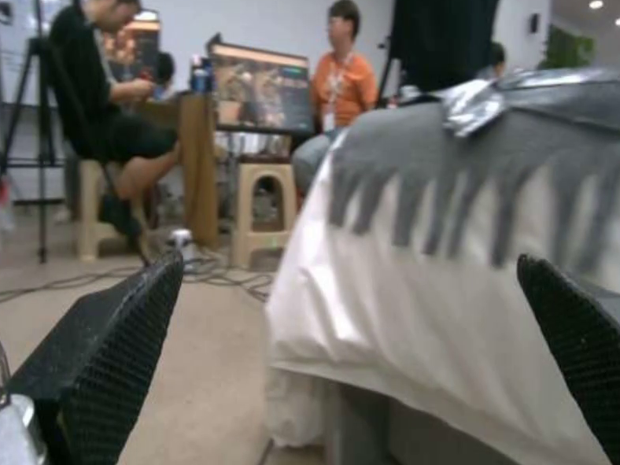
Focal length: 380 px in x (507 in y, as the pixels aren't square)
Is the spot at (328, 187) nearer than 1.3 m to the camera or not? yes
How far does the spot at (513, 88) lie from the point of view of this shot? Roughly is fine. The depth is 0.44 m.
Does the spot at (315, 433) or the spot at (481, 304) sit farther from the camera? Probably the spot at (315, 433).
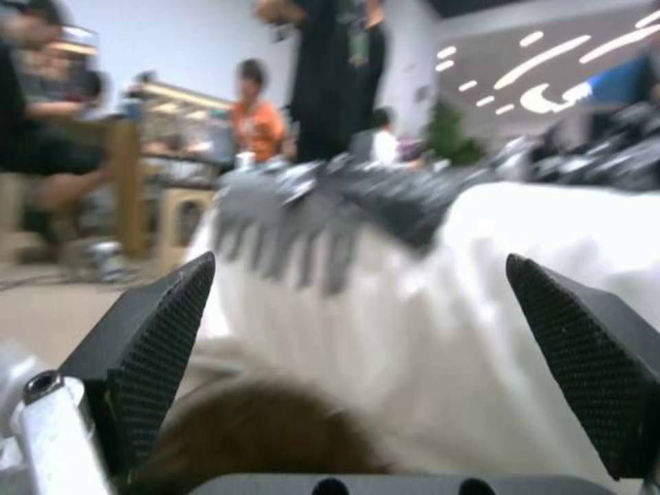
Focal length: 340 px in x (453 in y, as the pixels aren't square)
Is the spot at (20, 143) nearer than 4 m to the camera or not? yes
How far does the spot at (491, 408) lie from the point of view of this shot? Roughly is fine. The depth is 0.39 m.
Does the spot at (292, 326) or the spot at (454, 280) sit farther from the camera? Probably the spot at (292, 326).
